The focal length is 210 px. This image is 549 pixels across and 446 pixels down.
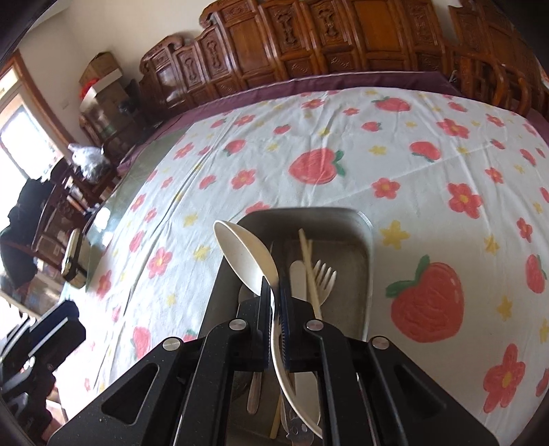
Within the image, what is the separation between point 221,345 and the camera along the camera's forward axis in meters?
0.065

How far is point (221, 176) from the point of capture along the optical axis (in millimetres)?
353

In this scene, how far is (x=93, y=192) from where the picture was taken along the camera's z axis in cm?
113.5

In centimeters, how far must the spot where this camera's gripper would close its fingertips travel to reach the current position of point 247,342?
5.8

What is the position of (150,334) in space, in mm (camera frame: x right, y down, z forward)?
(-164, 137, 222)

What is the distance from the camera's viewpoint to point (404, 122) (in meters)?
0.281

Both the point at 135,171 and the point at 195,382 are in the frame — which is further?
the point at 135,171

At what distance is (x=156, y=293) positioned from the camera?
25.7cm

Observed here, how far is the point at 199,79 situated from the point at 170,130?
405 millimetres

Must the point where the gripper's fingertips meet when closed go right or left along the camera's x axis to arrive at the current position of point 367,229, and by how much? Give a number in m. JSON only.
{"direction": "right", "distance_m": 0.072}

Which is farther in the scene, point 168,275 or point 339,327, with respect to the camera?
point 168,275

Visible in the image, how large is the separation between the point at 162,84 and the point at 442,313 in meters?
1.865

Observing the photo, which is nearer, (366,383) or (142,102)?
(366,383)

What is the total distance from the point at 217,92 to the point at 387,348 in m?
1.475

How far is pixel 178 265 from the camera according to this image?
0.889ft

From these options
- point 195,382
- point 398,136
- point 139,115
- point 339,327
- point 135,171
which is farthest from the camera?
point 139,115

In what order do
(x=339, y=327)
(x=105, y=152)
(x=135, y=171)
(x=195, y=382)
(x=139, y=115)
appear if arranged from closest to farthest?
(x=195, y=382) < (x=339, y=327) < (x=135, y=171) < (x=105, y=152) < (x=139, y=115)

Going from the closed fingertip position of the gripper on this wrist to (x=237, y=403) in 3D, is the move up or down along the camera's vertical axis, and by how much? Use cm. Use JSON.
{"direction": "down", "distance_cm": 12.5}

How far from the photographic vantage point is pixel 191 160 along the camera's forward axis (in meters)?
0.442

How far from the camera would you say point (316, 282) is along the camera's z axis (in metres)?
0.183

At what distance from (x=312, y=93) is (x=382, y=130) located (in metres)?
0.255

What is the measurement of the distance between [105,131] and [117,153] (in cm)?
33.3

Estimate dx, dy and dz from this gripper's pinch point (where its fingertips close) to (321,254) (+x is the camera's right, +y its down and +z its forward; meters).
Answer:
(0.047, -0.013, 0.077)

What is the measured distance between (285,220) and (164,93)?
1707mm

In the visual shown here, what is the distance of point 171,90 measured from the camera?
1190 mm

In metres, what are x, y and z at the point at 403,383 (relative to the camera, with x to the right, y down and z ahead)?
(0.044, 0.052, 0.048)

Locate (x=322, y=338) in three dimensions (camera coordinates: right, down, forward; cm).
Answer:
(1.8, 4.0, 7.0)
